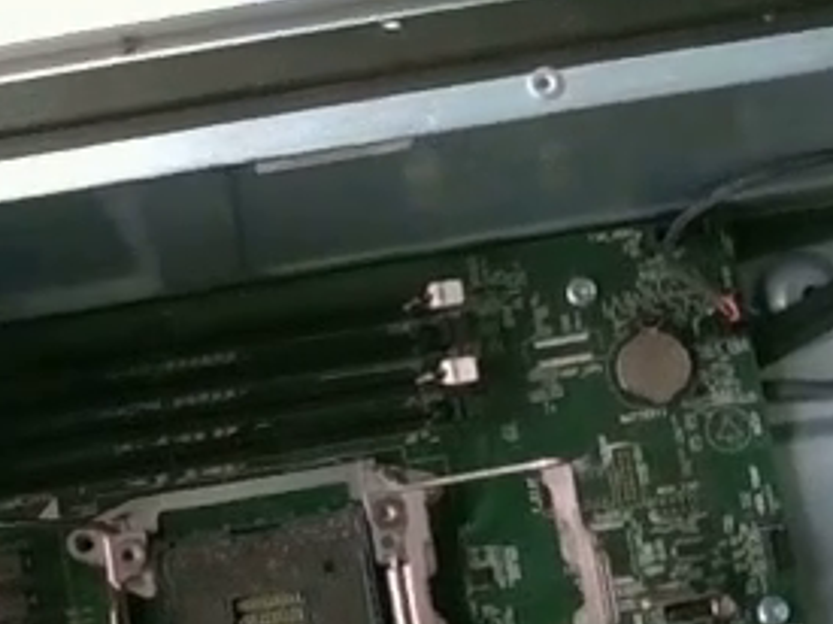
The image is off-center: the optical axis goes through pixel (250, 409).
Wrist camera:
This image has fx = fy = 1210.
(1) Give me the signed offset of the coin battery from the camera along each of the axes x forward, y right, z up, in centimetres.
Solution: (32.5, 11.0, 1.2)
